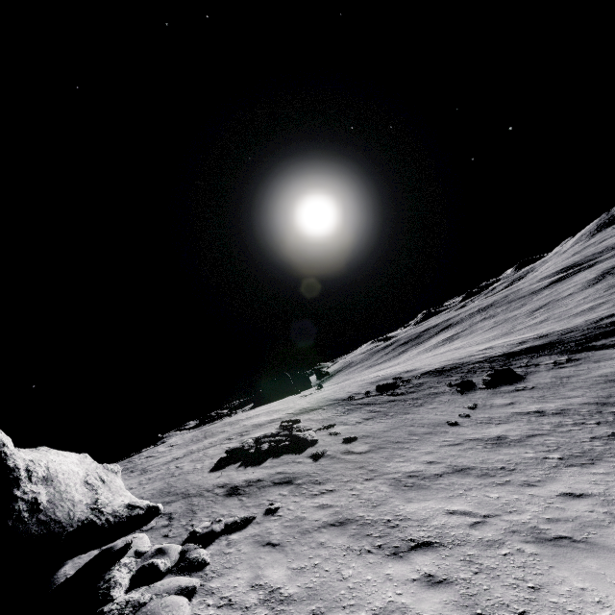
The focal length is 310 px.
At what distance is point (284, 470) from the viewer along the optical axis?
12836 mm

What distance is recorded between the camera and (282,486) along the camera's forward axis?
36.5 feet

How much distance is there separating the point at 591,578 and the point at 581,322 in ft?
112

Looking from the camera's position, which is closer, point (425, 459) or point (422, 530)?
point (422, 530)

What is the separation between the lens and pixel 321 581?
5801 millimetres

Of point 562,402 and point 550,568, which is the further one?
point 562,402

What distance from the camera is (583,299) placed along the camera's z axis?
41062mm

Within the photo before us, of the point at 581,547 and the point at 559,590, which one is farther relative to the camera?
the point at 581,547

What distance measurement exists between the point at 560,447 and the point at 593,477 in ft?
8.00

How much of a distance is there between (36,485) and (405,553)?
27.3 ft

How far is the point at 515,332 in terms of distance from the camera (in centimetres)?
3847

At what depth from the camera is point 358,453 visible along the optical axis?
43.3 ft

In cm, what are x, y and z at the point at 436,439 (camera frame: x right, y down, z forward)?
(548, 560, 1303)

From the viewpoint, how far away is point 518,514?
6625mm

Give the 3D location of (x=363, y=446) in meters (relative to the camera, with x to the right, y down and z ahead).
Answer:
(2.54, 6.28, 13.91)

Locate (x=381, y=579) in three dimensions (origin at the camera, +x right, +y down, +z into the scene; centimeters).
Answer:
(132, 489, 552)

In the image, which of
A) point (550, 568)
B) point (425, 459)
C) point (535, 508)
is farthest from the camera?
point (425, 459)

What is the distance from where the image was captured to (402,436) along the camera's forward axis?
561 inches

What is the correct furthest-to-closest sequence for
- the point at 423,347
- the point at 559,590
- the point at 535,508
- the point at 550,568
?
1. the point at 423,347
2. the point at 535,508
3. the point at 550,568
4. the point at 559,590

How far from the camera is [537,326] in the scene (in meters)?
37.1

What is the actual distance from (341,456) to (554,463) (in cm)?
736

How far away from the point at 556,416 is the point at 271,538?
12253 millimetres

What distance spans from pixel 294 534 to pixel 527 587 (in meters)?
4.95
